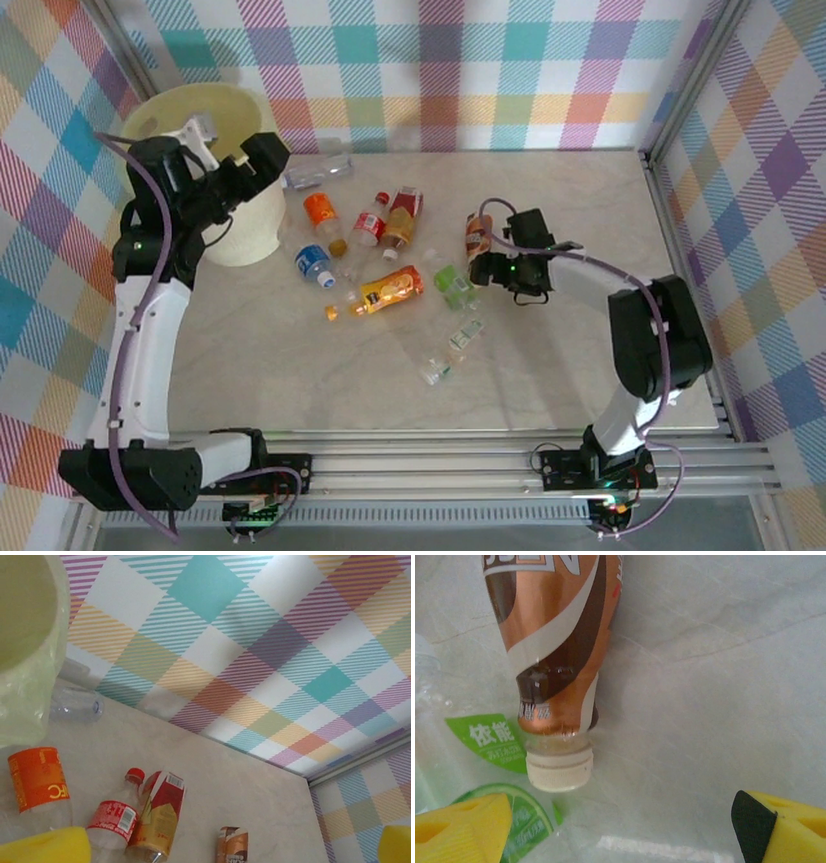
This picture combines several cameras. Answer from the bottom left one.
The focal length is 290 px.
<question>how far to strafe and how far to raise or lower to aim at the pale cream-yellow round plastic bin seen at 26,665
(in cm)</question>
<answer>left: 12.4 cm, up: 3.3 cm</answer>
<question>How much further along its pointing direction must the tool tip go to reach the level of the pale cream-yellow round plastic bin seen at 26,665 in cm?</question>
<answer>10.5 cm</answer>
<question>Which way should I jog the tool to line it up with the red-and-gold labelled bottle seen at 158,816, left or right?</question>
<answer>left</answer>
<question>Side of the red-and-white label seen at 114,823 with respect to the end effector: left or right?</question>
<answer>left</answer>
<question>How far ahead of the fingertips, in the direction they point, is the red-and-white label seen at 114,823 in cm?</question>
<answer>23.8 cm</answer>
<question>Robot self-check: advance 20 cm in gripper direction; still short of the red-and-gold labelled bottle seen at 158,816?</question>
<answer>yes</answer>
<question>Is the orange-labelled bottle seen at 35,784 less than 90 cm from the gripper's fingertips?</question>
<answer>yes</answer>
